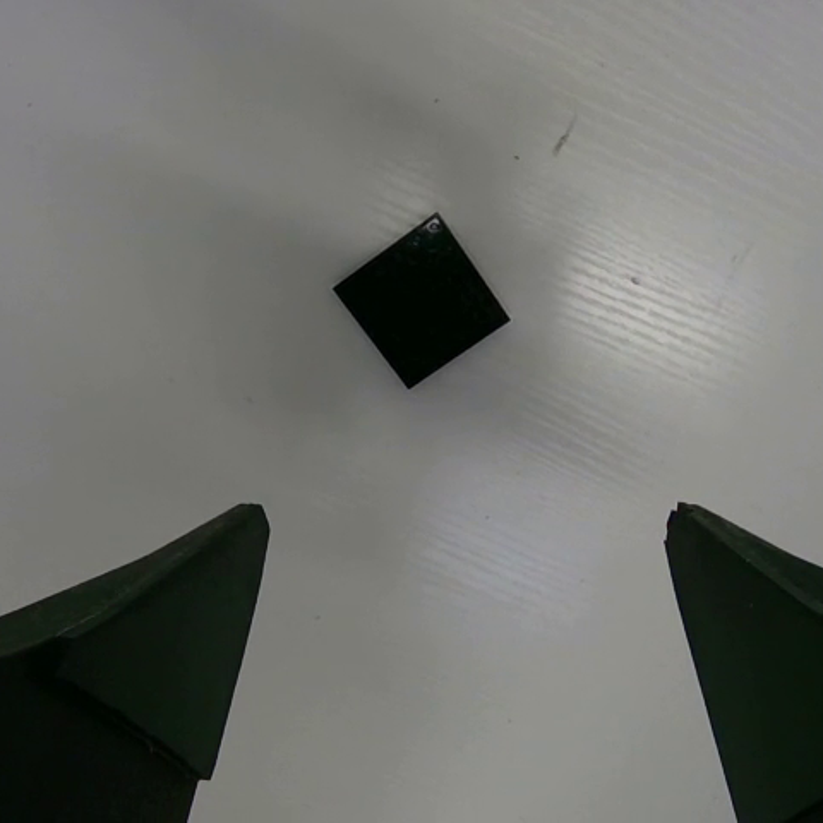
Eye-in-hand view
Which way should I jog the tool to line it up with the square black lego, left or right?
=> left
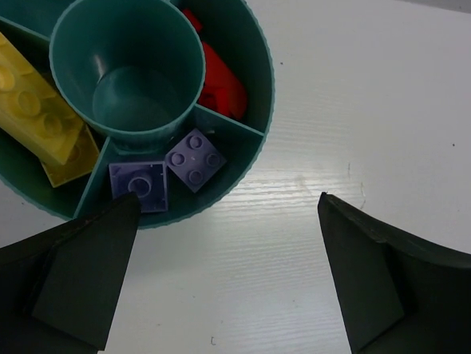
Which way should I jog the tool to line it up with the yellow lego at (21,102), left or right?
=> left
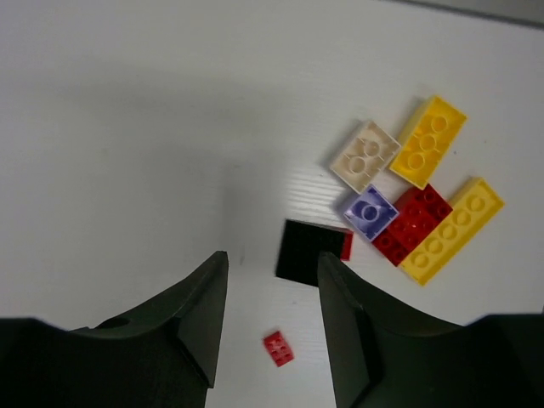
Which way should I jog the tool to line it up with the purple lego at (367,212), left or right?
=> right
